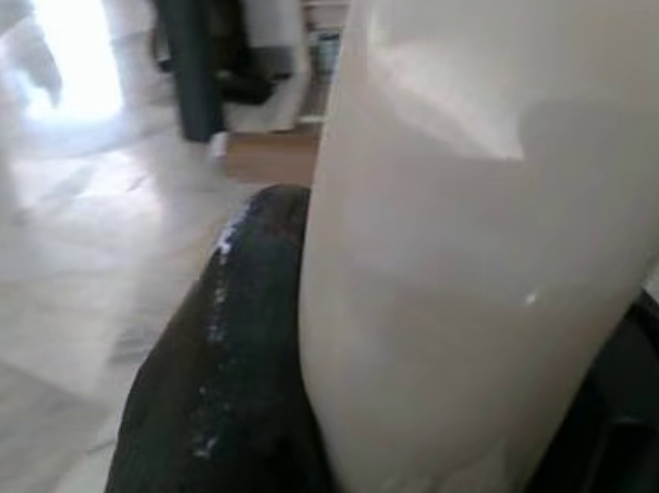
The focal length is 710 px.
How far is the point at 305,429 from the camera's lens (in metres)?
0.061

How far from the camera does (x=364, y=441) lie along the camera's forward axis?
0.063m

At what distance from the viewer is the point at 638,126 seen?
2.57 inches

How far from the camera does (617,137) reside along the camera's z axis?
0.066m

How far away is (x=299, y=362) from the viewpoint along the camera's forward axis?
0.063 metres

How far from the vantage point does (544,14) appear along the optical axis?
0.205 feet

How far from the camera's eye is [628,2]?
60 mm

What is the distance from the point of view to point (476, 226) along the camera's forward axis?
2.82 inches
